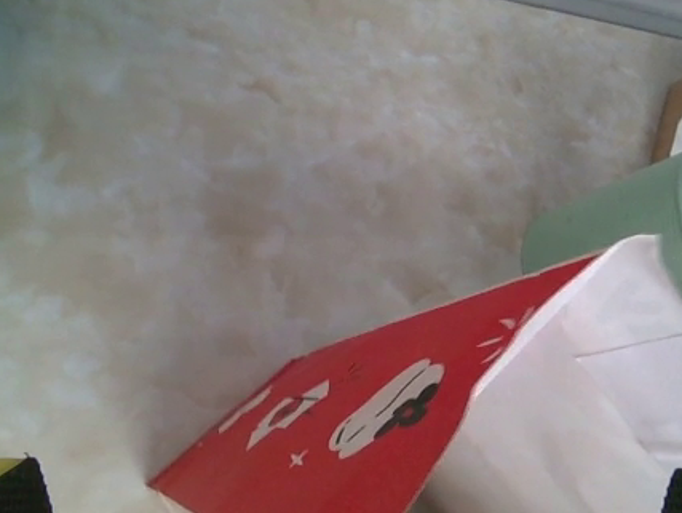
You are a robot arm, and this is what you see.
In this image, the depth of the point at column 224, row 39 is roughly 41.6 cm.
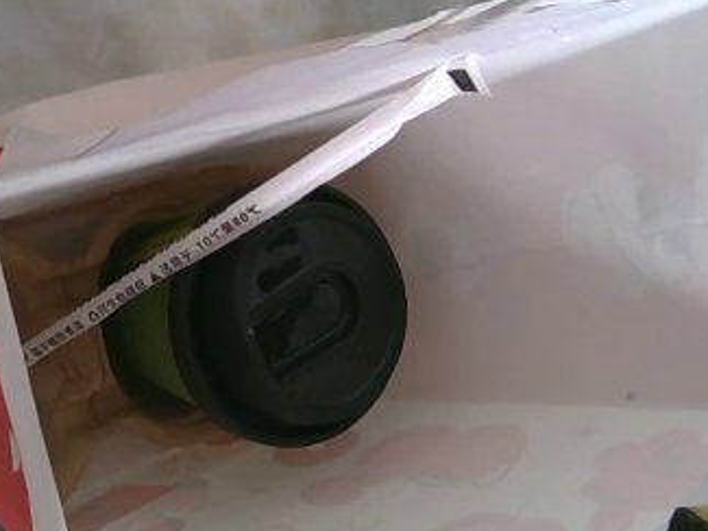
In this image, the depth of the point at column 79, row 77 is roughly 36.7 cm.
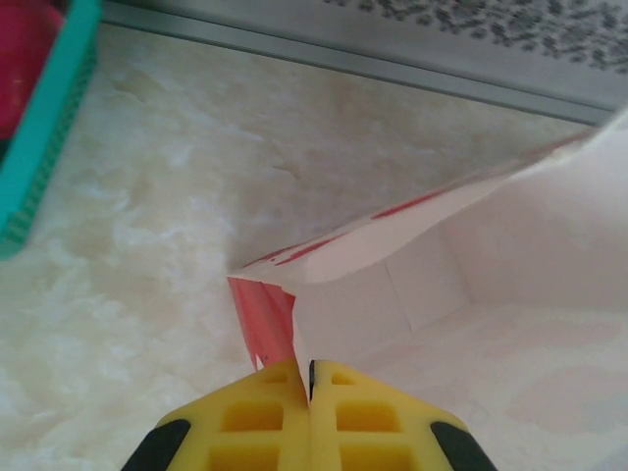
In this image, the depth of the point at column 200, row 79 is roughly 35.8 cm.
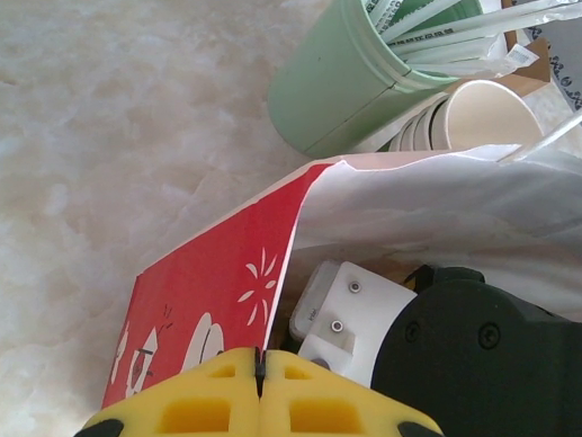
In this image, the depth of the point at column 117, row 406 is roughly 6.7 cm.
